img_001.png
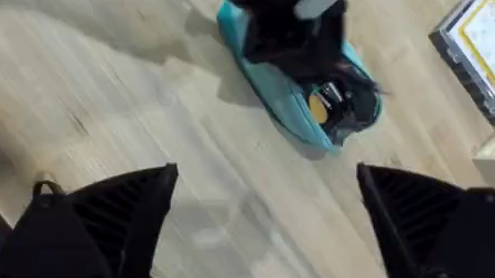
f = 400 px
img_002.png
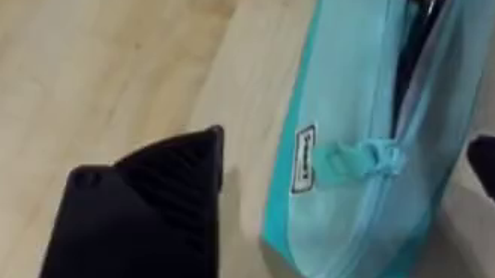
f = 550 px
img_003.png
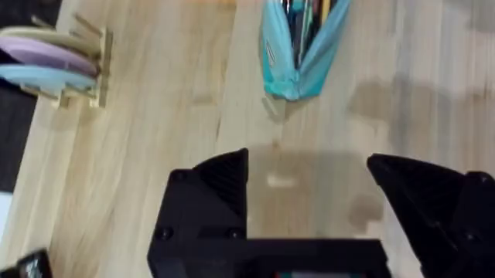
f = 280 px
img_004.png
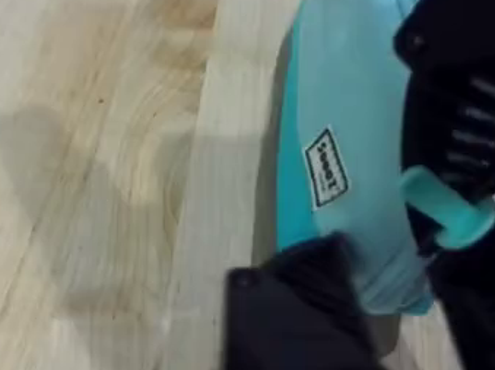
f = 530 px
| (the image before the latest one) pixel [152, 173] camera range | 40.9 centimetres |
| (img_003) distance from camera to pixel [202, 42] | 43.2 centimetres |
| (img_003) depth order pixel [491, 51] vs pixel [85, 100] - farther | pixel [85, 100] |
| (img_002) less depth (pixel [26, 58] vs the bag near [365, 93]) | the bag near [365, 93] |
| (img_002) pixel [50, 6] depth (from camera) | 35.5 centimetres |
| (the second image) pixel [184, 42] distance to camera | 33.8 centimetres |
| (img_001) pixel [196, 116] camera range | 48.7 centimetres |
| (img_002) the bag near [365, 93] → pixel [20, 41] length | 23.3 centimetres |
